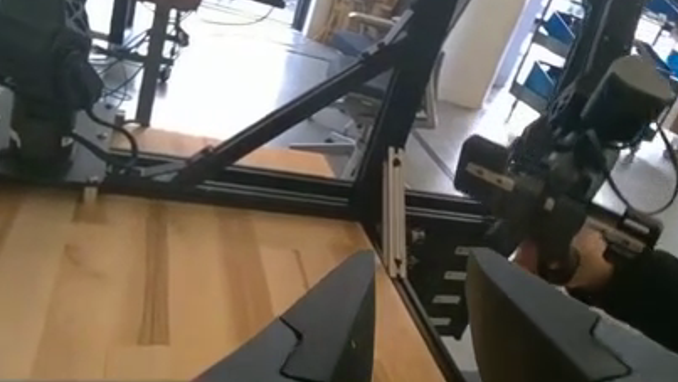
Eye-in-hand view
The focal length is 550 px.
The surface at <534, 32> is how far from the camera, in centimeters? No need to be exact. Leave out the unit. 423
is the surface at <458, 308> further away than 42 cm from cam Yes.
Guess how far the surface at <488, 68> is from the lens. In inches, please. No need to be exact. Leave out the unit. 170
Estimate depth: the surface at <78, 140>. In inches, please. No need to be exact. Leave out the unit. 22
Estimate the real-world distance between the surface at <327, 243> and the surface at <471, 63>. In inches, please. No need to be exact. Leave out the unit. 156
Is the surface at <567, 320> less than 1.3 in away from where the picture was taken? No.
